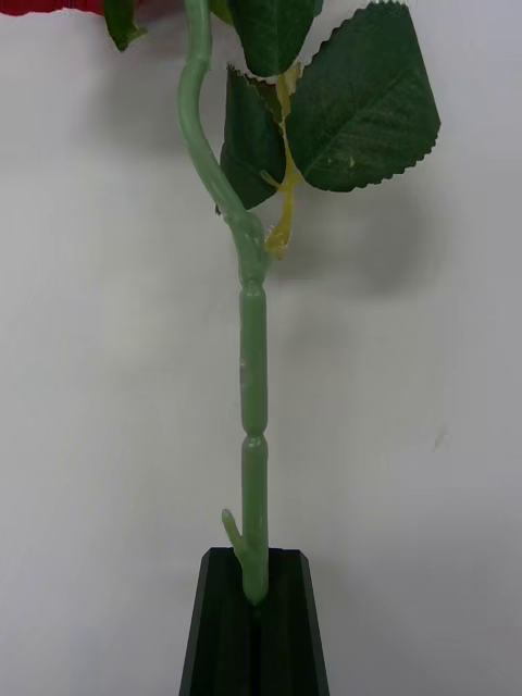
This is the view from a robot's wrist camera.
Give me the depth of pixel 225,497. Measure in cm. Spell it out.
Thirteen centimetres.

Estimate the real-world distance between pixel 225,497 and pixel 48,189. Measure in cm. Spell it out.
Eleven centimetres.

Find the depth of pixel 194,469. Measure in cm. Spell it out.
Thirteen centimetres.

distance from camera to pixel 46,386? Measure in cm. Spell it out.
Thirteen centimetres.

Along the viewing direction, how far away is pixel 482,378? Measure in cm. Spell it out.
Thirteen centimetres.

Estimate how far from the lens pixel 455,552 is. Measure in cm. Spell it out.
Twelve centimetres.

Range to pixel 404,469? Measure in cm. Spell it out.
Thirteen centimetres.

